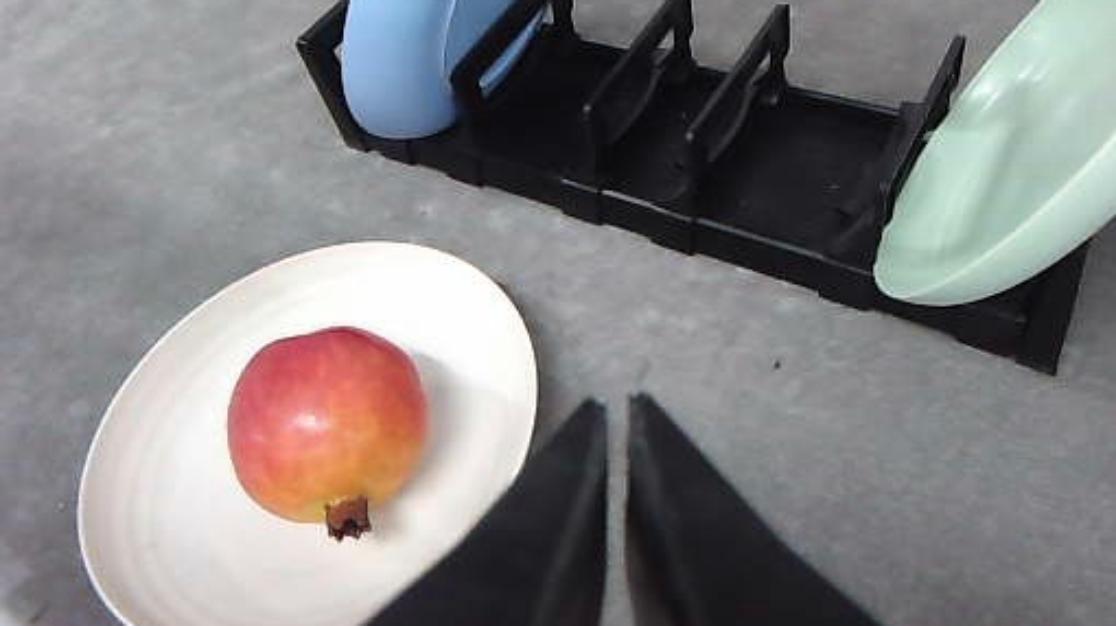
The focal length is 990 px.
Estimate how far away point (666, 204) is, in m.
0.490
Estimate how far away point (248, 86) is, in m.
0.654
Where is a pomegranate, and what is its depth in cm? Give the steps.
Pixel: (331, 425)
Edge pixels: (289, 519), (365, 330)
Size in pixels = sqrt((365 - 289)**2 + (519 - 330)**2) = 204 px
True size ~ 7.8 cm
Distance = focal length * true size / size in pixels = 990 * 7.8 / 204 = 37.9 cm
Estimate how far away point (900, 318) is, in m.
0.450
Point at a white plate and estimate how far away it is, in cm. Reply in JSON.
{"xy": [167, 528], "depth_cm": 42.2}
